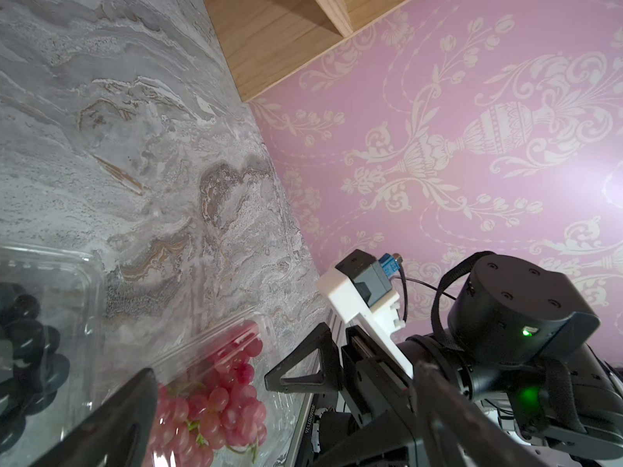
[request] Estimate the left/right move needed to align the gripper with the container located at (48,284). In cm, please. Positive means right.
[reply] -17.3
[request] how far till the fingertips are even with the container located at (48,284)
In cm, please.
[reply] 9.1
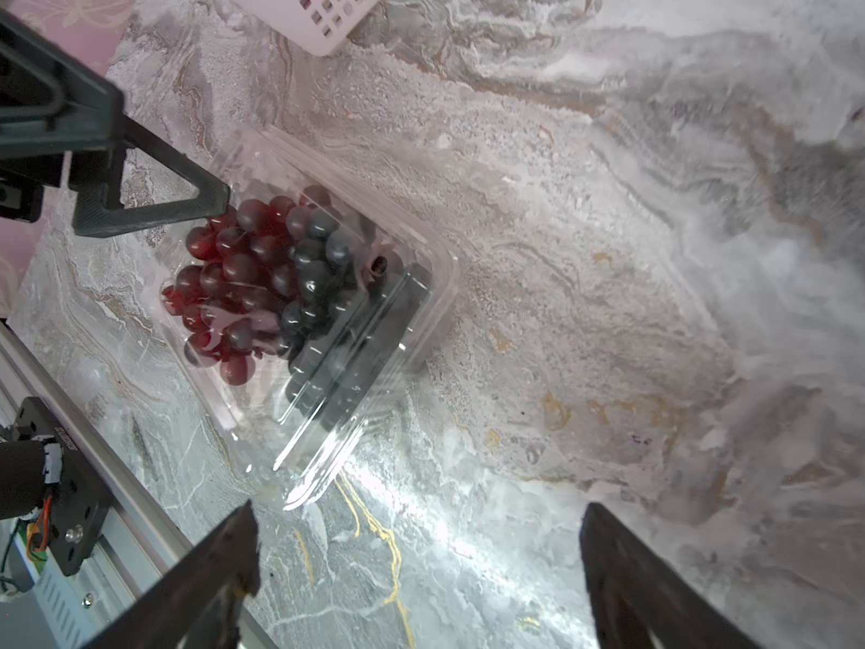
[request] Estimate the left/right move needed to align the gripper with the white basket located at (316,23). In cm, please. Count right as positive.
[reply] -7.1
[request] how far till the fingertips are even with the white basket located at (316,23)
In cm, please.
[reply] 25.7
